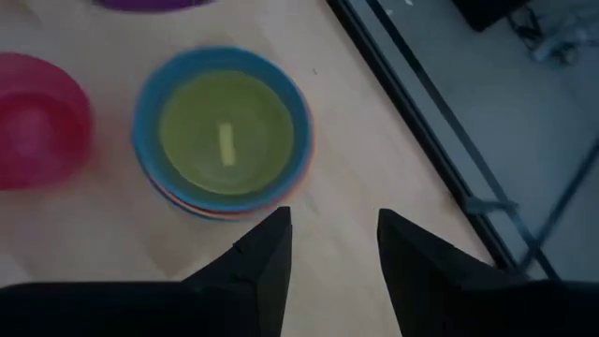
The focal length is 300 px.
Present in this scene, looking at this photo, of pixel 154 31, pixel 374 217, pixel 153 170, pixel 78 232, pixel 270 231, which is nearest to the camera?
pixel 270 231

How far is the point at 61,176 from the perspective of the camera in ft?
0.947

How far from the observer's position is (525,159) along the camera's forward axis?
1763mm

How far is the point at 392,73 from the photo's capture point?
1.508 ft

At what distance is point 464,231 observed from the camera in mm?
473

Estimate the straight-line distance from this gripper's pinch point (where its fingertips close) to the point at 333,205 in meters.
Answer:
0.288

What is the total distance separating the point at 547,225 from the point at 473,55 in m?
1.064

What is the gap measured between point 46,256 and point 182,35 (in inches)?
10.72

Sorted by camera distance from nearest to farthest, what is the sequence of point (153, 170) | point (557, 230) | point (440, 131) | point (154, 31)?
1. point (153, 170)
2. point (154, 31)
3. point (440, 131)
4. point (557, 230)

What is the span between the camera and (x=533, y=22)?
200.5 cm

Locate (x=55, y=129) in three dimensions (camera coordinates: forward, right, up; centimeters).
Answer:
(29.4, -23.8, 3.9)

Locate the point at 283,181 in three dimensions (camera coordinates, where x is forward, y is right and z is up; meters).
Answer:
(0.292, -0.016, -0.011)

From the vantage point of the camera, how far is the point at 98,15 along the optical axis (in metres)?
0.331

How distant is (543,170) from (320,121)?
200.4 cm

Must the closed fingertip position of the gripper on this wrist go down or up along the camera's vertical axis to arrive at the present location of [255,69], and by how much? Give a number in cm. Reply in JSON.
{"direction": "up", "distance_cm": 11.8}

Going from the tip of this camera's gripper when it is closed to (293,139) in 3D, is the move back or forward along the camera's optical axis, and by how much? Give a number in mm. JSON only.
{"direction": "forward", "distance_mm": 193}

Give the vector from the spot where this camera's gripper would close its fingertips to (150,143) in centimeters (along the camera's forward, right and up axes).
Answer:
(14.5, -13.6, 4.0)

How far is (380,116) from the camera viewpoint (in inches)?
17.90

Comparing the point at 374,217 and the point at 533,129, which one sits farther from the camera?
the point at 533,129

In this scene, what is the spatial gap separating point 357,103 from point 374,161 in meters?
0.088

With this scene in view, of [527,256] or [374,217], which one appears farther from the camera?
[527,256]

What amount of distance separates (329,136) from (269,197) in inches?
6.29

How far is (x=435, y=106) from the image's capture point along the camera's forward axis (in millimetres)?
1562

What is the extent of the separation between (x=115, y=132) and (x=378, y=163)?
0.329m

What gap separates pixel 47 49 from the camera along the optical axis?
0.306 metres

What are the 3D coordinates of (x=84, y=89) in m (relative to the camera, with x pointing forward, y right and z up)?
(0.311, -0.223, 0.083)

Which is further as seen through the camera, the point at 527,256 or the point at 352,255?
the point at 527,256
